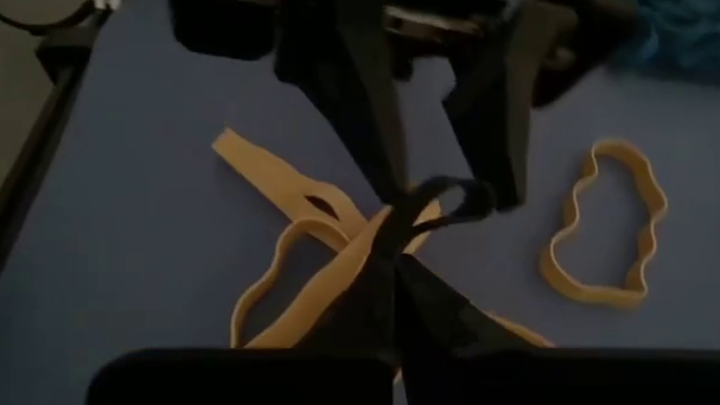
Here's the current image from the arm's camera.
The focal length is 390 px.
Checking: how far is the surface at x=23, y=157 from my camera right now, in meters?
The camera is 0.224 m from the surface at x=23, y=157.
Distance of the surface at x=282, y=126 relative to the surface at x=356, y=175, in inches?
My estimate is 2.5 in.
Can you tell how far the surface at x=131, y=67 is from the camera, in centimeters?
The surface at x=131, y=67 sits about 28.1 cm away.
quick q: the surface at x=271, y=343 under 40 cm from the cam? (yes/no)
Yes.
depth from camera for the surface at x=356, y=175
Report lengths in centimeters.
25.4 cm from the camera.
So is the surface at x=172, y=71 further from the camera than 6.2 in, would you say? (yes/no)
Yes.
